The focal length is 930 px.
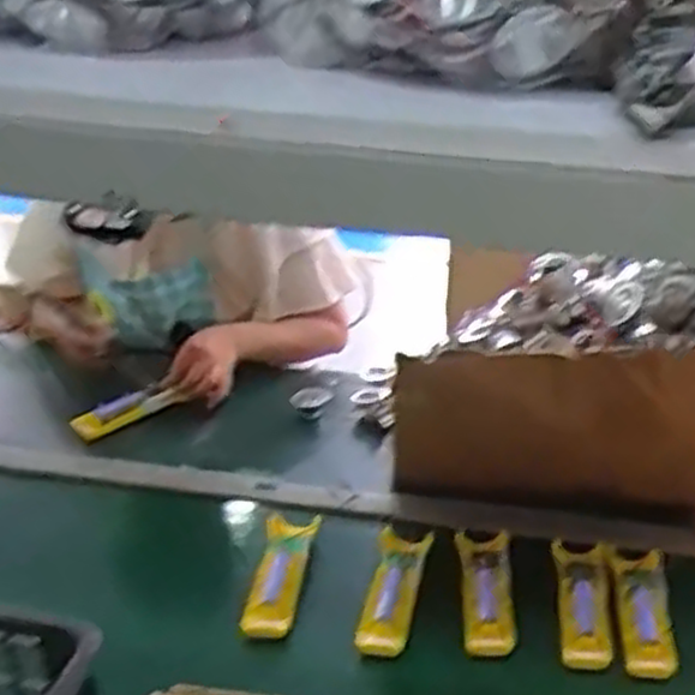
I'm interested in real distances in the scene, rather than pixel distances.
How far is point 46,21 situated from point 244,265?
74.1 cm

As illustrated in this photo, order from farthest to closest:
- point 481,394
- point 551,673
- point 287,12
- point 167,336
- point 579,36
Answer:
point 167,336, point 481,394, point 551,673, point 287,12, point 579,36

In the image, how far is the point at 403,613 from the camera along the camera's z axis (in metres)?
0.892

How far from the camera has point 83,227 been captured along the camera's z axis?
3.704ft

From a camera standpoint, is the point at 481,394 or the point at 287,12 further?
the point at 481,394

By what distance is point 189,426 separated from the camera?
1.229m

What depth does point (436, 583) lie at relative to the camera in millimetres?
924

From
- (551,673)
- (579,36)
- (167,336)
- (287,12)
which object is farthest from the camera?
(167,336)

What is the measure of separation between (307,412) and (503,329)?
32.6 cm

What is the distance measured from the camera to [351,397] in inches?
49.64

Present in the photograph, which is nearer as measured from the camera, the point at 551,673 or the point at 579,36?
the point at 579,36

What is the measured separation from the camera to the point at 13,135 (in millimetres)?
491

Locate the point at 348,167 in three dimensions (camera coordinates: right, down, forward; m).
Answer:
(0.002, -0.089, 0.465)

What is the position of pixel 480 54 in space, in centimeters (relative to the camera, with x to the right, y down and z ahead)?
(7.0, -15.2, 48.5)

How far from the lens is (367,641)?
859mm

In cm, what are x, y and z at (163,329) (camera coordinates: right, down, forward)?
(-26.0, -2.4, 137.1)

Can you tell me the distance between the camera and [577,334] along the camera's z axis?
94.9 cm

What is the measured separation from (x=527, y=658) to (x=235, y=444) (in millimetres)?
508

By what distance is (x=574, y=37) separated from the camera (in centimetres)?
48.5

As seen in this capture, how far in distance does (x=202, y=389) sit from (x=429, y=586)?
0.463 meters

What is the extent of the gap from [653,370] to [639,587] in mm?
217

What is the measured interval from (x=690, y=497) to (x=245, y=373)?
1.957 ft

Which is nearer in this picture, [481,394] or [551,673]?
[551,673]
